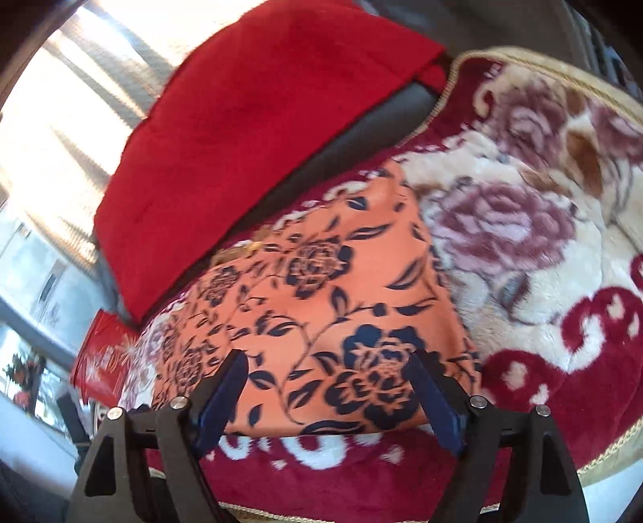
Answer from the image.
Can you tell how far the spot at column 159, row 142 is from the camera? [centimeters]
50.1 cm

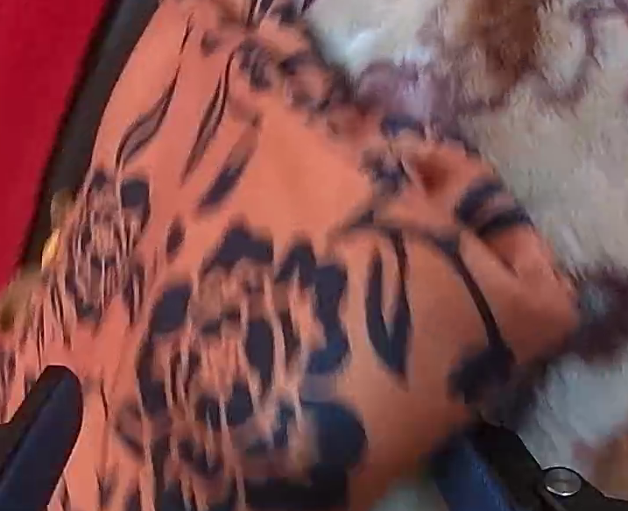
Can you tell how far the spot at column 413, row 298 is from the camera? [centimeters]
8.7 cm

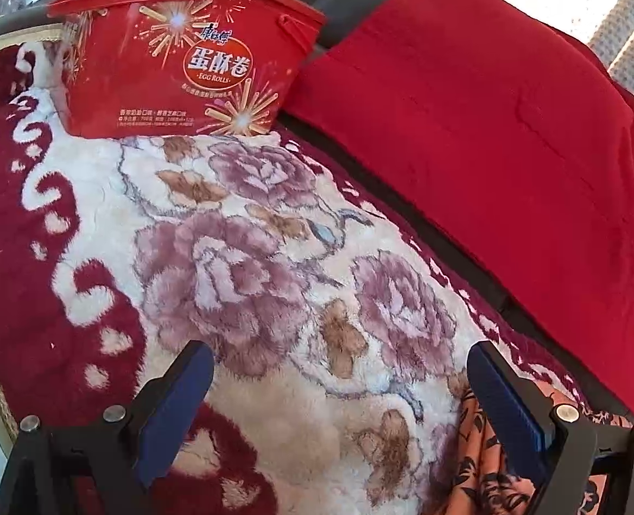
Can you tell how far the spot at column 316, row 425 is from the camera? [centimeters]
18.5 cm

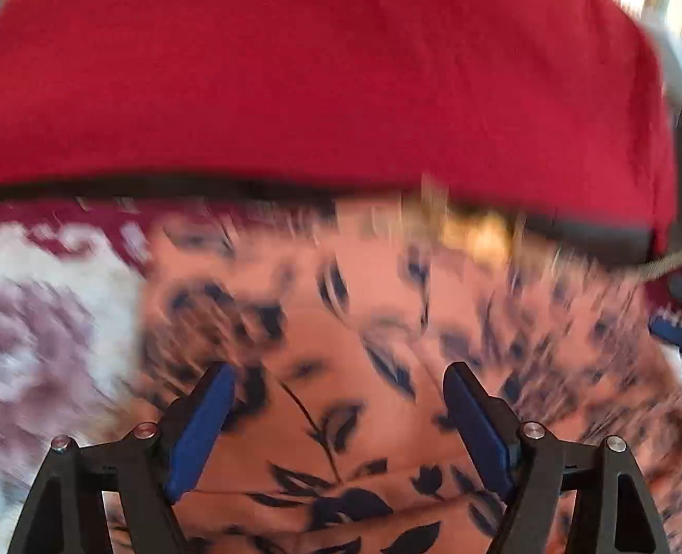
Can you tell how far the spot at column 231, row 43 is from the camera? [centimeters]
26.8 cm

